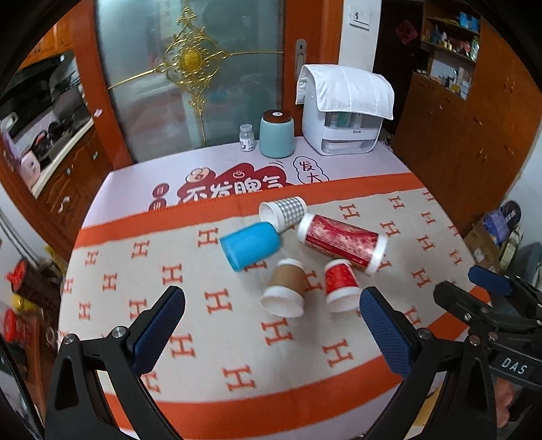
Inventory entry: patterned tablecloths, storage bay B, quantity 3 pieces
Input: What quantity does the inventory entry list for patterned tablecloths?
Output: 3 pieces
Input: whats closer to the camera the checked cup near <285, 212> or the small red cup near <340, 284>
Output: small red cup
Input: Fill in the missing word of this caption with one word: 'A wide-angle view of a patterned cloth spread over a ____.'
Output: Table
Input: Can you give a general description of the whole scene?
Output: A wide-angle view shows an indoor table covered with a patterned cloth in orange and pale tones, with several colourful cup-like items grouped near its middle. Behind them are a lidded jar, a small bottle and a cloth-covered appliance, with wooden cabinets and a frosted panel with a gold ornament beyond. Black gripper fingers reach in from the bottom of the view.
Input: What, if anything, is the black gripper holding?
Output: Nothing; it is empty
